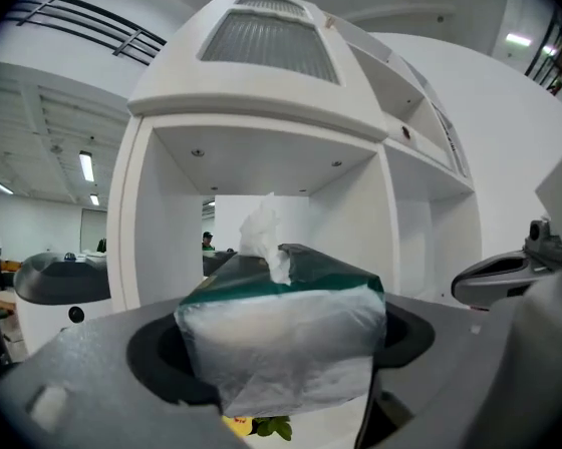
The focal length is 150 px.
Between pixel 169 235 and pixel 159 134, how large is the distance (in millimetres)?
109

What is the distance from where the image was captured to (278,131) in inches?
5.27

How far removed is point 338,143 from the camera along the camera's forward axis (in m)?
0.15

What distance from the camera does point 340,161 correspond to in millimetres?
197

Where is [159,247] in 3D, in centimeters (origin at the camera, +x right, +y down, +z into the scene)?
(-12.4, 2.3, 12.9)

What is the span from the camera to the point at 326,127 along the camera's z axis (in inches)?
5.74

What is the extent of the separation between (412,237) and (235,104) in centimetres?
91.8

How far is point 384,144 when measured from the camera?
17.2 cm

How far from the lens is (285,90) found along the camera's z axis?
118mm

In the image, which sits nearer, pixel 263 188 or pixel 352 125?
pixel 352 125

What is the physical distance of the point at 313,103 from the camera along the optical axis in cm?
12.5

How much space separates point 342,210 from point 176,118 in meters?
0.26

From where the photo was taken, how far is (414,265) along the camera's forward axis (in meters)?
0.62

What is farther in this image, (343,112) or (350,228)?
(350,228)

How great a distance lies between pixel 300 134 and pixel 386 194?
0.412 ft

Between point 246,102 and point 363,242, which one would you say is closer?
point 246,102

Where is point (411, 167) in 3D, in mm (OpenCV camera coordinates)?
(258, -111, 231)
